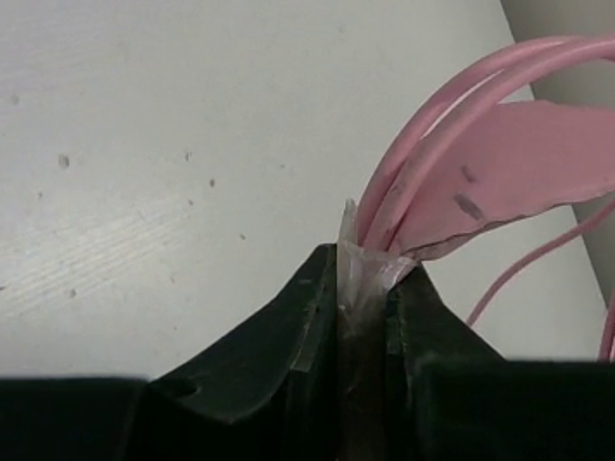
1. Need to know if the spot at pixel (389, 63) is further from the camera than the spot at pixel (275, 12). Write 1 for yes and 0 for no.
1
2. Need to know if the spot at pixel (9, 228) is further from the camera than the spot at pixel (455, 337). Write 1 for yes and 0 for no.
1
3. How far is the spot at pixel (80, 365) from me, looking through this camera? Answer in a sentence.
The spot at pixel (80, 365) lies at roughly 43.0 centimetres from the camera.
4. Along the viewing direction, how far away is the spot at pixel (73, 342)? Answer in a sentence.
The spot at pixel (73, 342) is at a depth of 42.9 centimetres.
